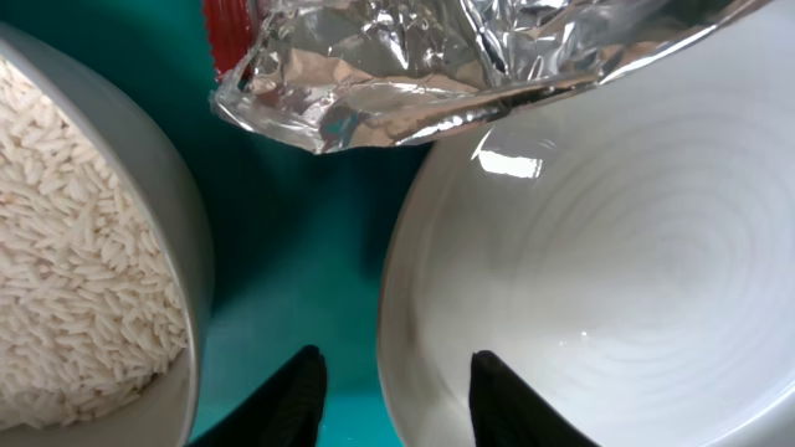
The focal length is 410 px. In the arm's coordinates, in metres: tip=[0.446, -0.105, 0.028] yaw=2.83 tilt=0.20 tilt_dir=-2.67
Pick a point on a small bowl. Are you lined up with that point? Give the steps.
Small bowl: pixel (75, 248)
Spot straight below the gripper: (384, 319)
Gap right in the image ~ -0.076 m
Gap up in the image ~ 0.025 m
Image right, in the arm's axes = (cos(yaw), sin(yaw)) = (cos(2.83), sin(2.83)) = (-0.952, 0.307)
Image up, in the arm's axes = (-sin(yaw), cos(yaw)) = (-0.307, -0.952)
Move = gap right * image right + gap up * image up = -0.076 * (-0.952, 0.307) + 0.025 * (-0.307, -0.952) = (0.065, -0.047) m
Target = tip + move = (0.446, -0.105) + (0.065, -0.047) = (0.511, -0.152) m
Distance to move = sqrt(0.065**2 + (-0.047)**2) = 0.080 m
Lined up (within 0.02 m)? 0.080 >= 0.02, so no
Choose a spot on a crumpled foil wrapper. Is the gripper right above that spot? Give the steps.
Crumpled foil wrapper: pixel (460, 56)
Spot straight below the gripper: (384, 319)
Gap right in the image ~ 0.013 m
Gap up in the image ~ 0.068 m
Image right, in the arm's axes = (cos(yaw), sin(yaw)) = (cos(2.83), sin(2.83)) = (-0.952, 0.307)
Image up, in the arm's axes = (-sin(yaw), cos(yaw)) = (-0.307, -0.952)
Move = gap right * image right + gap up * image up = 0.013 * (-0.952, 0.307) + 0.068 * (-0.307, -0.952) = (-0.033, -0.061) m
Target = tip + move = (0.446, -0.105) + (-0.033, -0.061) = (0.413, -0.166) m
Distance to move = sqrt((-0.033)**2 + (-0.061)**2) = 0.069 m
Lined up (within 0.02 m)? 0.069 >= 0.02, so no
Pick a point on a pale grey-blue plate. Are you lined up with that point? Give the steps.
Pale grey-blue plate: pixel (621, 236)
Spot straight below the gripper: (384, 319)
Gap right in the image ~ 0.073 m
Gap up in the image ~ 0.021 m
Image right, in the arm's axes = (cos(yaw), sin(yaw)) = (cos(2.83), sin(2.83)) = (-0.952, 0.307)
Image up, in the arm's axes = (-sin(yaw), cos(yaw)) = (-0.307, -0.952)
Move = gap right * image right + gap up * image up = 0.073 * (-0.952, 0.307) + 0.021 * (-0.307, -0.952) = (-0.076, 0.002) m
Target = tip + move = (0.446, -0.105) + (-0.076, 0.002) = (0.370, -0.103) m
Distance to move = sqrt((-0.076)**2 + 0.002**2) = 0.076 m
Lined up (within 0.02 m)? 0.076 >= 0.02, so no
